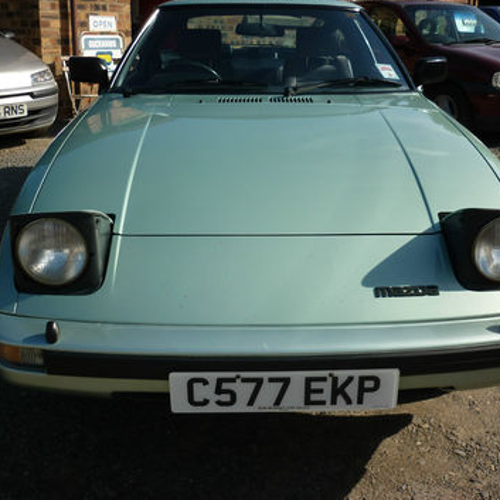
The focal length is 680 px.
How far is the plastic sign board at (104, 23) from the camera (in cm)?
827.3
